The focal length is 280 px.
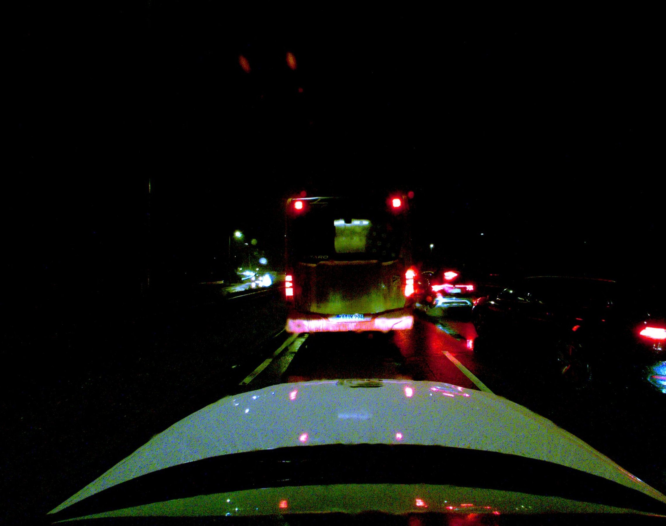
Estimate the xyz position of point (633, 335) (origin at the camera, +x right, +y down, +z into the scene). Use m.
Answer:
(3.17, 0.75, 2.73)

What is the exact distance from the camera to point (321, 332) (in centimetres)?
545

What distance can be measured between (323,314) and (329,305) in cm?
22

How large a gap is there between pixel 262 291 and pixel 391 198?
306 inches

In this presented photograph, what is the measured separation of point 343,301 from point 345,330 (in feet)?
1.84

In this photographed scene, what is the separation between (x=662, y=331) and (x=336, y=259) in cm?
442

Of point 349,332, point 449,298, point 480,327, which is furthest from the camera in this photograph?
point 449,298

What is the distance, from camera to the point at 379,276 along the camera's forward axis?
17.9 feet

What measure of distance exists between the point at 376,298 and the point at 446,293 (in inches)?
210

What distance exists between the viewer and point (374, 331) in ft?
17.7

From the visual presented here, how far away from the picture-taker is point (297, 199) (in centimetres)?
564

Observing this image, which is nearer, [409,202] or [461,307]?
[409,202]

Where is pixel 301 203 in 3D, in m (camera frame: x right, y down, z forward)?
(-0.61, -1.15, 5.71)

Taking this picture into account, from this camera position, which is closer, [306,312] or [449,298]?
[306,312]

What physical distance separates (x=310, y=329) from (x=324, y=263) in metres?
1.28

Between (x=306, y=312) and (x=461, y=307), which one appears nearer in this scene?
(x=306, y=312)

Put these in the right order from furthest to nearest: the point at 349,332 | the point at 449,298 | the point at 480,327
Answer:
1. the point at 449,298
2. the point at 480,327
3. the point at 349,332

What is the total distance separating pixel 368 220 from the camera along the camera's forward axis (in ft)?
17.9

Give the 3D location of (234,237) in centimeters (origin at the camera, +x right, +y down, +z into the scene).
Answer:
(-1934, -489, 5777)

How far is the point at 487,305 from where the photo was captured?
228 inches

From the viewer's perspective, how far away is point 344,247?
5.49m

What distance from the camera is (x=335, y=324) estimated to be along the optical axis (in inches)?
215

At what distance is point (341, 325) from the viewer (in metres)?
5.45
